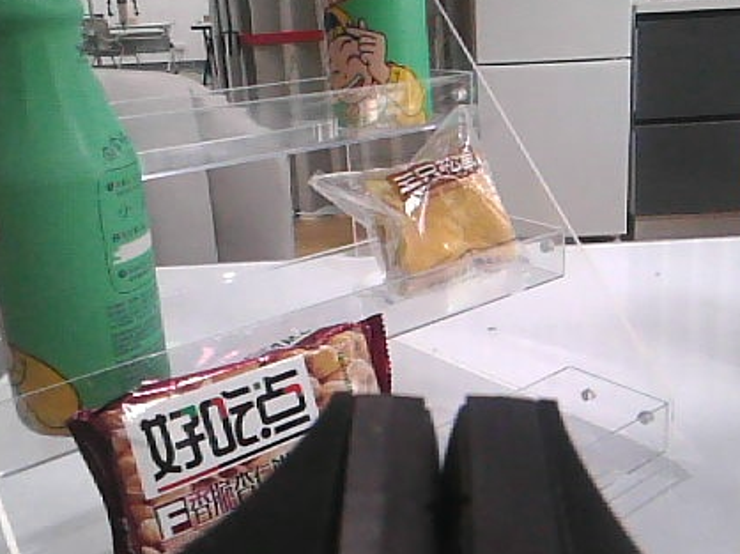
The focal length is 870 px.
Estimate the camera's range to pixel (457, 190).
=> 0.491m
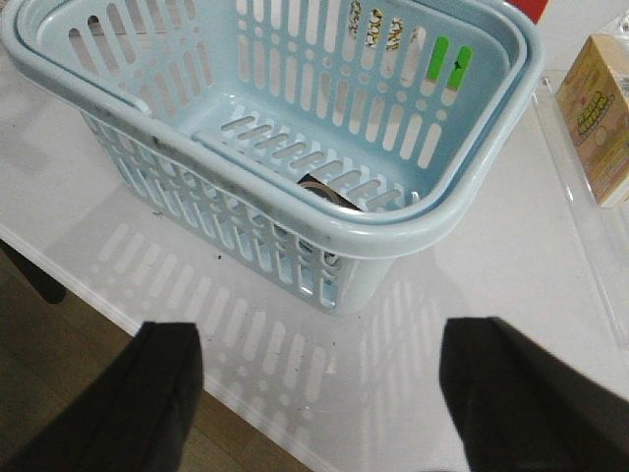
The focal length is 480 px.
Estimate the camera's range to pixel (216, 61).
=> 0.486m
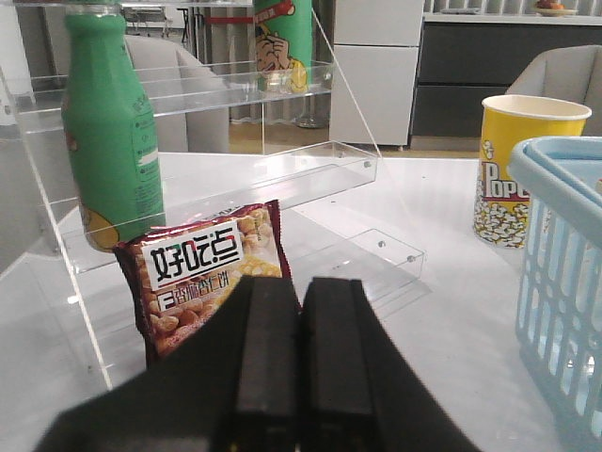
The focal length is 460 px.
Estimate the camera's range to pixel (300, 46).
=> 0.519m
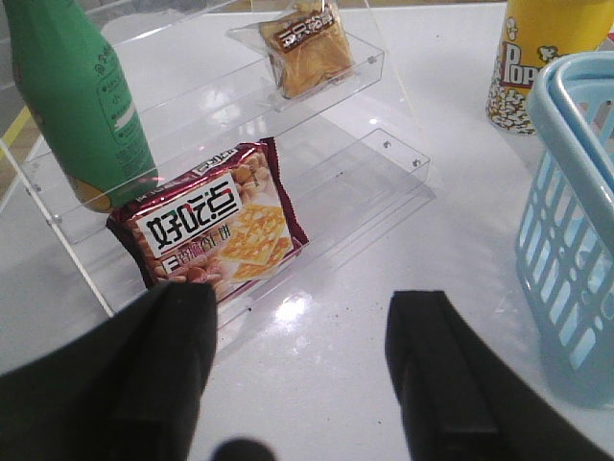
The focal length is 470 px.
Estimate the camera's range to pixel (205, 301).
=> 0.107m
